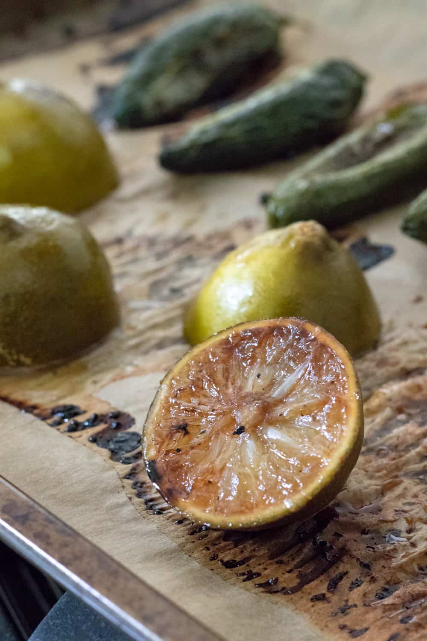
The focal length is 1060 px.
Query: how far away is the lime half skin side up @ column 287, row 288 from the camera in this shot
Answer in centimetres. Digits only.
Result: 26.9
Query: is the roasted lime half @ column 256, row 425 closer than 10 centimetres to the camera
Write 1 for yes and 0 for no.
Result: 0
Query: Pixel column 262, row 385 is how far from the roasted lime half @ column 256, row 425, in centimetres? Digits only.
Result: 1.1
